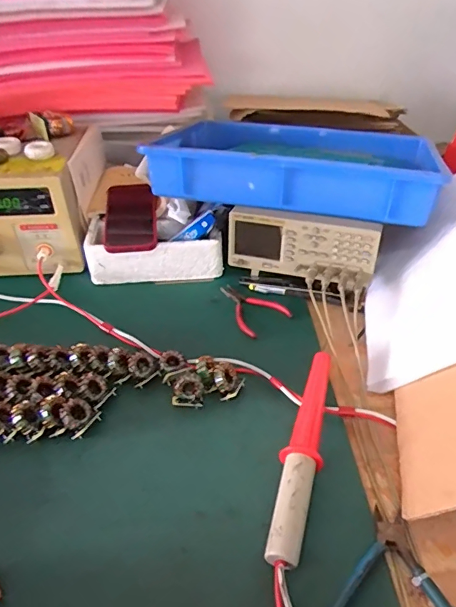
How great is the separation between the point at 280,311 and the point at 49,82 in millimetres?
525

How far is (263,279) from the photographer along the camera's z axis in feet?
2.407

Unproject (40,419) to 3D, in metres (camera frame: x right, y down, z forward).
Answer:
(-0.198, 0.123, 0.503)

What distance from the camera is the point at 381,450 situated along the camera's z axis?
487mm

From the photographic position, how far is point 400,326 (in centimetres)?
57.5

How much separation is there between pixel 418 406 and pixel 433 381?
0.032 m

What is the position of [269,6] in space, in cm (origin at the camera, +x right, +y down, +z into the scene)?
(9.2, -65.4, 102.9)

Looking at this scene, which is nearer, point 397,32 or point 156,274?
point 156,274

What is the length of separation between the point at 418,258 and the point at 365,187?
0.431ft

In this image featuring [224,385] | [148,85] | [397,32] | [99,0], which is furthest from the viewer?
[397,32]

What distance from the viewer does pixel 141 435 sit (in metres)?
0.513

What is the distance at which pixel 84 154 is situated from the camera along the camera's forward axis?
0.774 m

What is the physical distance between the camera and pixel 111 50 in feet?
2.571

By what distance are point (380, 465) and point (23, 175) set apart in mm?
574

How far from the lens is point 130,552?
0.415 meters

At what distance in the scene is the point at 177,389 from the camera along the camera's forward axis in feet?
1.746

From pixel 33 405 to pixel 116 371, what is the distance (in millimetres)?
96

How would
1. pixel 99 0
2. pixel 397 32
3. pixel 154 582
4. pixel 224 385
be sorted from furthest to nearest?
pixel 397 32 > pixel 99 0 > pixel 224 385 > pixel 154 582

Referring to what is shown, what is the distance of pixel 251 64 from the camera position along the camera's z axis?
112.1 centimetres

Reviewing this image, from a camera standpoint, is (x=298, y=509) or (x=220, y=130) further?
(x=220, y=130)

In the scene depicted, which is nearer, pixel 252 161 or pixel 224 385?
pixel 224 385

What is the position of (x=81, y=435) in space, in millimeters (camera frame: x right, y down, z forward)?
(-157, 142, 507)

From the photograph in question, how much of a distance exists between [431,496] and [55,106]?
0.790m
